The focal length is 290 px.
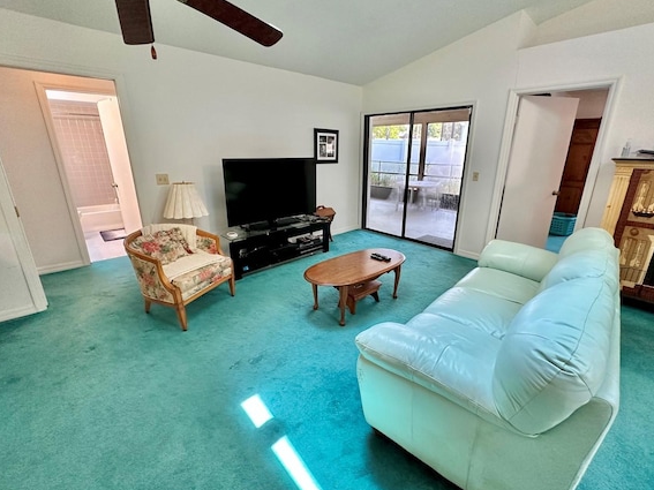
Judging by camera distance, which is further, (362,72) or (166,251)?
(362,72)

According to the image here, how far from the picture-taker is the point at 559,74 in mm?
2800

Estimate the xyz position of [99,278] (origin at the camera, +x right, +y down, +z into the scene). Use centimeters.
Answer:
(-258, 38, 343)

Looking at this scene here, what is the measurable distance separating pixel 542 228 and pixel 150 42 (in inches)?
173

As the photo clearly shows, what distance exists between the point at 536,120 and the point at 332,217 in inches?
111

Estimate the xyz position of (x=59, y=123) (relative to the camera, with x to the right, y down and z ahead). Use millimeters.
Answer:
(-4797, -2192, 5381)

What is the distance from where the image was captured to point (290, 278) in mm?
3378

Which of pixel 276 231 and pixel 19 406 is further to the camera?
pixel 276 231

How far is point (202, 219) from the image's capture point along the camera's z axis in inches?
140

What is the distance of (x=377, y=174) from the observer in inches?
226

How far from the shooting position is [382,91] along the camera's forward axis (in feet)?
14.4

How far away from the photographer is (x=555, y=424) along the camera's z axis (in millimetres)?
841

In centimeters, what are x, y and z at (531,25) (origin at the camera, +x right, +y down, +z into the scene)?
(230, -247, 310)

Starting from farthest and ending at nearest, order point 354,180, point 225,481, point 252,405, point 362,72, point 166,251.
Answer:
point 354,180
point 362,72
point 166,251
point 252,405
point 225,481

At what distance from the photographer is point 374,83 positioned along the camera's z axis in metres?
4.45

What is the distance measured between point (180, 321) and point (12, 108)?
302 cm

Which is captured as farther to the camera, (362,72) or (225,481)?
(362,72)

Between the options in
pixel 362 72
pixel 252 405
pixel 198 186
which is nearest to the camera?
pixel 252 405

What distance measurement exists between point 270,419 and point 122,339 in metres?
1.48

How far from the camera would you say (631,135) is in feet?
8.38

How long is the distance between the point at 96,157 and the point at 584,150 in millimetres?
9007

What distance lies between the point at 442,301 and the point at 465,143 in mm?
2793

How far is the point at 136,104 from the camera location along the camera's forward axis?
2.90 meters
